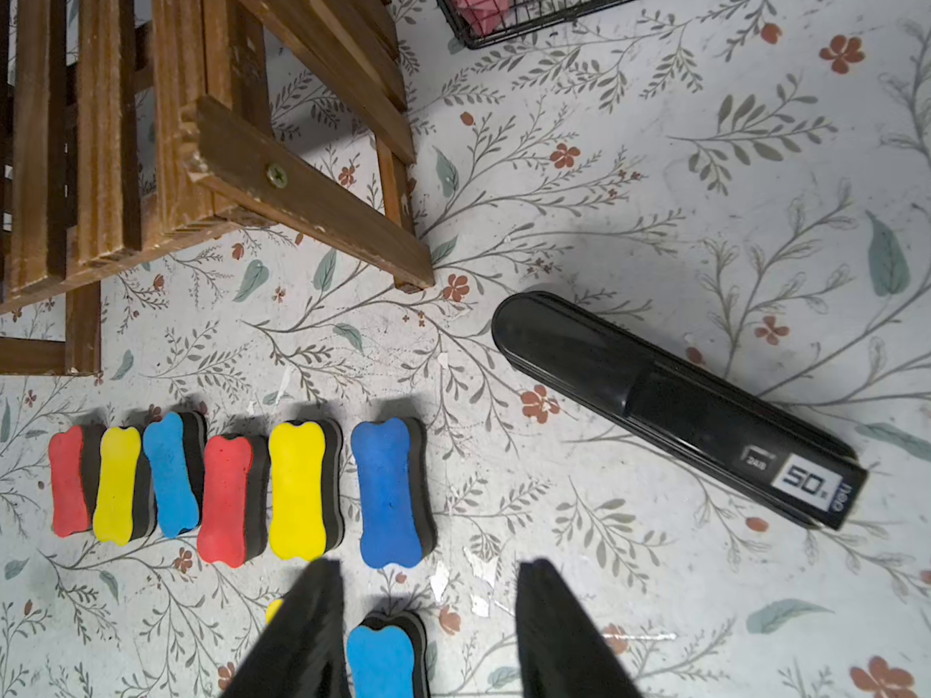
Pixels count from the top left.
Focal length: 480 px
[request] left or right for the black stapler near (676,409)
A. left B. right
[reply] B. right
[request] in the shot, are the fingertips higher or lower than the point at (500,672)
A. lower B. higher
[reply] B. higher
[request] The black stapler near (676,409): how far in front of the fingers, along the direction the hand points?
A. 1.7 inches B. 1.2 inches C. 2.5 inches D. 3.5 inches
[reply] D. 3.5 inches
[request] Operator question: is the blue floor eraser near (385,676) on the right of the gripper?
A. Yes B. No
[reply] B. No
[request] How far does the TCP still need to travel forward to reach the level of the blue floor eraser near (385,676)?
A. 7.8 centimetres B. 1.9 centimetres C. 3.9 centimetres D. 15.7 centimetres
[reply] A. 7.8 centimetres
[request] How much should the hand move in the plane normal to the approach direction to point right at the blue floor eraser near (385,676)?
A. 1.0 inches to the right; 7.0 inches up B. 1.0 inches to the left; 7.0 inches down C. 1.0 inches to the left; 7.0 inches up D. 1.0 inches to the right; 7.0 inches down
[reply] B. 1.0 inches to the left; 7.0 inches down
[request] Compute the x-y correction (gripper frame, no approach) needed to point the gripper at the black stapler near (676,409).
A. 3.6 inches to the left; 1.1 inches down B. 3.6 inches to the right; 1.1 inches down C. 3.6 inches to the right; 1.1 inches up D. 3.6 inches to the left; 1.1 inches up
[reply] B. 3.6 inches to the right; 1.1 inches down
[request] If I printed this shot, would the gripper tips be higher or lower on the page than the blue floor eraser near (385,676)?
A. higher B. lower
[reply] A. higher
